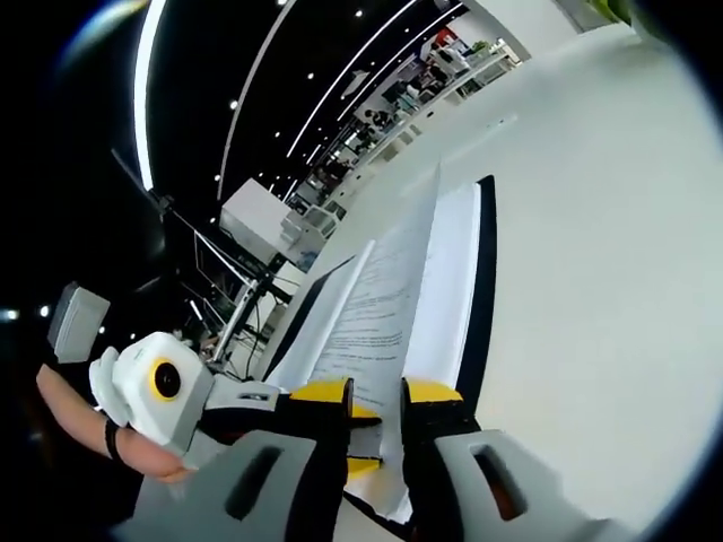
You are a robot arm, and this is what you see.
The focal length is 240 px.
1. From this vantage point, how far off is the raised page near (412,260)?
0.24m
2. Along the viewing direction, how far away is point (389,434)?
0.12m
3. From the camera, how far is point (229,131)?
2.63m
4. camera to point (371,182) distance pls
1.02m
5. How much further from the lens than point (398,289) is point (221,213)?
3.83m
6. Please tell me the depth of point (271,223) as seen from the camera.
4.32m
